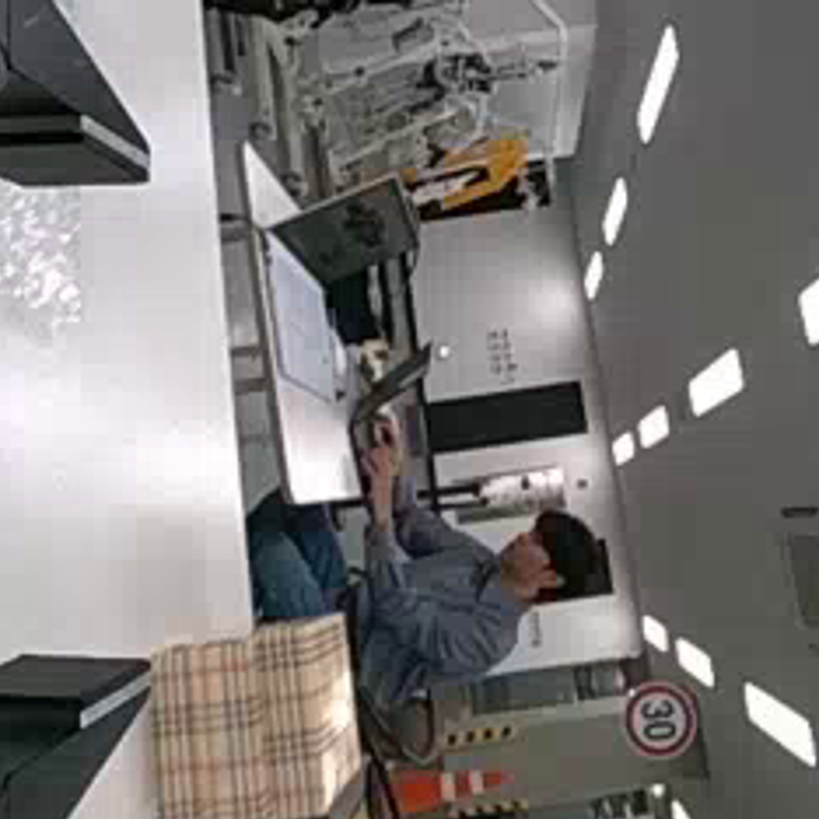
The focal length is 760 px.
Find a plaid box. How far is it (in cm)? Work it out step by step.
Location: (253, 698)
Edges: (160, 743), (355, 721)
Size in pixels = sqrt((355 - 160)^2 + (743 - 721)^2) = 196 px
True size ≈ 11.5 cm
Depth = focal length * true size / size in pixels = 760 * 11.5 / 196 = 44.6 cm
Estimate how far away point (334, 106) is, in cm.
508.8
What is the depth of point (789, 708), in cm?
462.9
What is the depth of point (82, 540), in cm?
38.4
